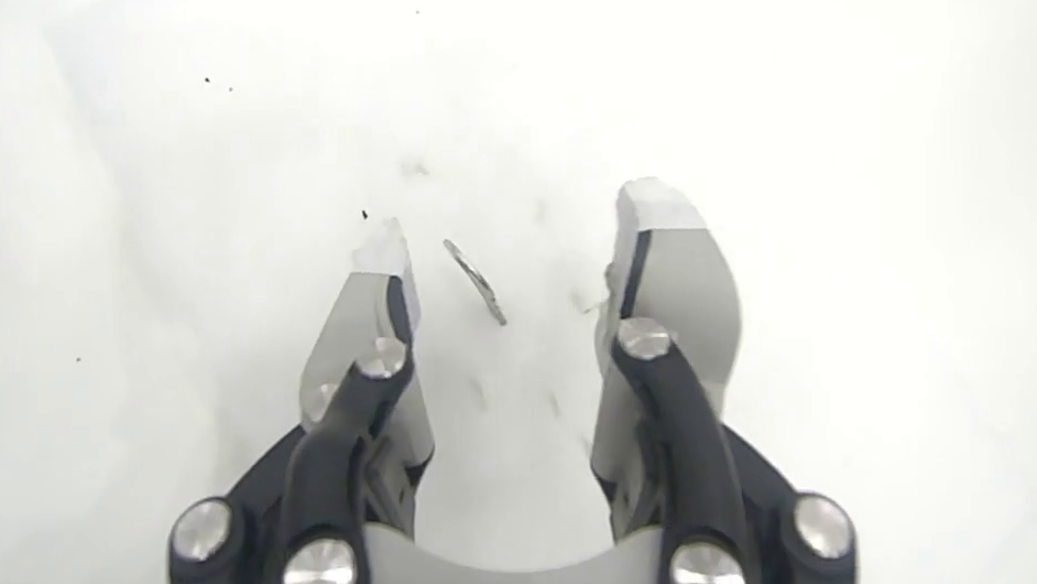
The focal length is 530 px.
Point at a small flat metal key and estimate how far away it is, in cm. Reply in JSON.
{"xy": [478, 278], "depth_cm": 15.4}
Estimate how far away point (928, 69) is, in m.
0.195
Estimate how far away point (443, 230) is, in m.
0.157
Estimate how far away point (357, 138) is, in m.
0.161
